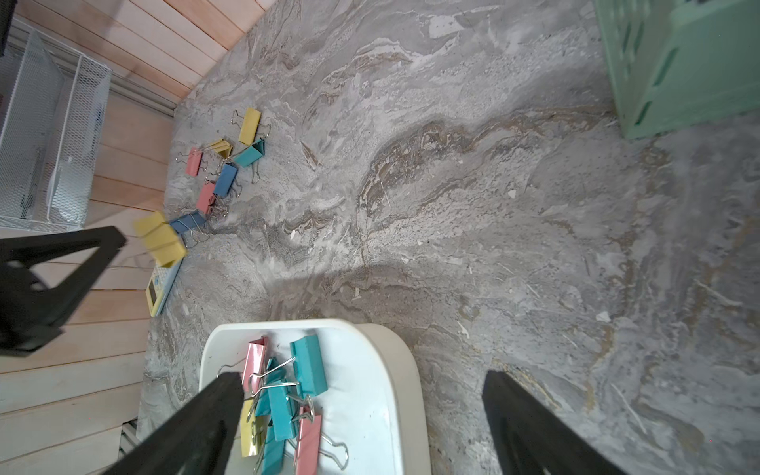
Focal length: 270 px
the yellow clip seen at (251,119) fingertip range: 429 millimetres
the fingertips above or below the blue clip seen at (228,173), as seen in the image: below
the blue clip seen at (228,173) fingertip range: 434 millimetres
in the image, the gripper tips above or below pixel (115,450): above
